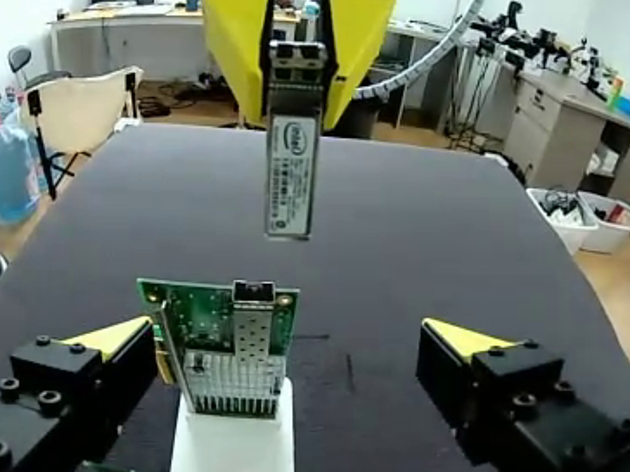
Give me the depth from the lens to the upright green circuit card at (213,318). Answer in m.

0.149

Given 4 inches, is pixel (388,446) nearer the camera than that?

no

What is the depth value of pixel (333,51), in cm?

11.8

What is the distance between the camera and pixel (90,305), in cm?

27.8

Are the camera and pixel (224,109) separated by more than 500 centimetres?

no

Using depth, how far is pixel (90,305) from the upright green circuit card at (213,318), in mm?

204

